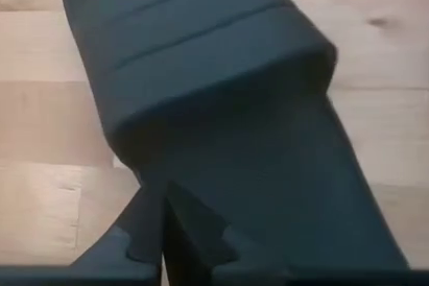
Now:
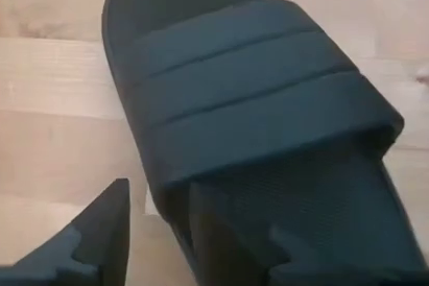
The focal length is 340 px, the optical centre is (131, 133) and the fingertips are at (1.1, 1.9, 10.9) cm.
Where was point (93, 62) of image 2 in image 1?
[59, 30]
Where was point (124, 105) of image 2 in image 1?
[84, 61]
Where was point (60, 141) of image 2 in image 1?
[32, 106]
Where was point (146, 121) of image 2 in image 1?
[100, 67]
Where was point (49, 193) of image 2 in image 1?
[26, 155]
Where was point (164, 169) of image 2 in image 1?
[114, 110]
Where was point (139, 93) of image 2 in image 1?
[94, 42]
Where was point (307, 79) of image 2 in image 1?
[245, 16]
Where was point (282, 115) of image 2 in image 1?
[219, 48]
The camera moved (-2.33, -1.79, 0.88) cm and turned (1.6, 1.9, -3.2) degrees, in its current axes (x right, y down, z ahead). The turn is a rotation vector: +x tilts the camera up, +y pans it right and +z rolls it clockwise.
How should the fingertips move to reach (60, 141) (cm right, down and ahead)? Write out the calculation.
In image 1: (32, 106)
Lens distortion: small
Without the rotation = (32, 106) rotated by (-1.6, -1.9, 3.2) degrees = (21, 109)
Shift in x = 21 - 60 = -39 px
Pixels from centre = 21 - 131 = -110 px
Depth = (focal length × move right - pixels from centre × move ahead) / shift = (340 × (-2.33) - (-110) × 0.88) / (-39) = (-792.2 - (-96.8)) / (-39) = -695.4 / (-39) = 17.8 cm
Right of the camera = (x - centre x) × depth / focal length = (60 - 131) × 17.8 / 340 = -3.7 cm
Down from the camera = (y - centre y) × depth / focal length = (141 - 133) × 17.8 / 340 = 0.4 cm
From the fingertips = (right, down, depth) - fingertips = (-3.7, 0.4, 17.8) - (1.1, 1.9, 10.9) = (-4.8, -1.5, 6.9) cm
Between the fingers? no
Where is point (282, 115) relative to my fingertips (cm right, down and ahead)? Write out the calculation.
In image 1: (219, 48)
Lens distortion: small
Without the rotation = (219, 48) rotated by (-1.6, -1.9, 3.2) degrees = (211, 63)
Shift in x = 211 - 282 = -71 px
Pixels from centre = 211 - 131 = 80 px
Depth = (focal length × move right - pixels from centre × move ahead) / shift = (340 × (-2.33) - 80 × 0.88) / (-71) = (-792.2 - 70.4) / (-71) = -862.6 / (-71) = 12.1 cm
Right of the camera = (x - centre x) × depth / focal length = (282 - 131) × 12.1 / 340 = 5.4 cm
Down from the camera = (y - centre y) × depth / focal length = (115 - 133) × 12.1 / 340 = -0.6 cm
From the fingertips = (right, down, depth) - fingertips = (5.4, -0.6, 12.1) - (1.1, 1.9, 10.9) = (4.3, -2.5, 1.2) cm
Between the fingers? no
